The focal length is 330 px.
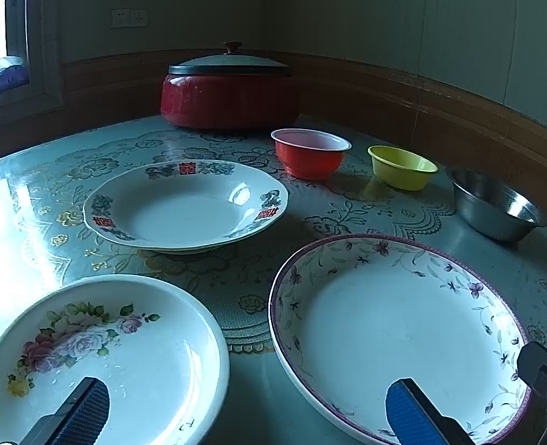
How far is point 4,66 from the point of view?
2.767 ft

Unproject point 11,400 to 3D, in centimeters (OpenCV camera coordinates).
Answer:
(-15.0, 9.4, 12.4)

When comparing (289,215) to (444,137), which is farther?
(444,137)

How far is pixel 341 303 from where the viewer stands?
236 millimetres

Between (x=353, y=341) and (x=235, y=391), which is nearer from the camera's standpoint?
(x=235, y=391)

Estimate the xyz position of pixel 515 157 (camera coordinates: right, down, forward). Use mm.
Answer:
(909, -290, 998)

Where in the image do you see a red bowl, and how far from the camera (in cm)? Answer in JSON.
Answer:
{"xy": [310, 153], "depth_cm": 42.8}

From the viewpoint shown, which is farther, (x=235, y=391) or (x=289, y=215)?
(x=289, y=215)

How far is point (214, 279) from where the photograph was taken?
10.33 inches

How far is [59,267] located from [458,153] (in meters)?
1.35

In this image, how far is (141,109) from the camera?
4.298 ft

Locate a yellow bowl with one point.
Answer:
[403,166]

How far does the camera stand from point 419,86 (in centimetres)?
121.1

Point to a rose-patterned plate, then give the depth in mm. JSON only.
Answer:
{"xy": [146, 382], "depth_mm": 162}

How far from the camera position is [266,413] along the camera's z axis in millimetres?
163

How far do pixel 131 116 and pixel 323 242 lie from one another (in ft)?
4.27

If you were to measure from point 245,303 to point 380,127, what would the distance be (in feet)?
4.42

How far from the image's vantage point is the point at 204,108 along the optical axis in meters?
0.63

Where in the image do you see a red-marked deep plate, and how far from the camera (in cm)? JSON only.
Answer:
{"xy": [187, 204], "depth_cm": 34.8}

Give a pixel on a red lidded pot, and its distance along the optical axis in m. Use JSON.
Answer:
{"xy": [231, 90], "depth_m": 0.615}

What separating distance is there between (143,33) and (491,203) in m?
1.40

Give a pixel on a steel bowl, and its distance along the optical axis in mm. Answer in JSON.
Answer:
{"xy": [496, 210], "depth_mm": 347}

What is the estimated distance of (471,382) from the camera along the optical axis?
0.583 ft
